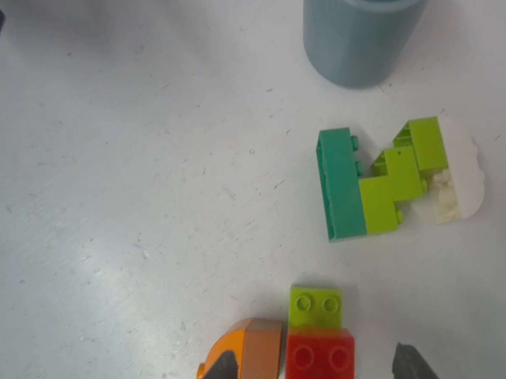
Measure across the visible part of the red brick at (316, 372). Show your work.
Real size ≈ 3.1 cm
Opposite edges: (285, 372), (354, 374)
Apparent size = √((354 − 285)² + (374 − 372)²) = 69 px
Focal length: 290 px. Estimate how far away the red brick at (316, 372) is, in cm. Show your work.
Distance from the camera = focal length × real size ÷ apparent size = 290 × 3.1 ÷ 69 = 13.0 cm
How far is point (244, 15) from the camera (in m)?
0.222
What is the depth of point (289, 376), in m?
0.129
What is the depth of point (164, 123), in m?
0.202
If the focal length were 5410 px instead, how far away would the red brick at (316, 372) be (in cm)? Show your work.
Distance from the camera = focal length × real size ÷ apparent size = 5410 × 3.1 ÷ 69 = 243.1 cm
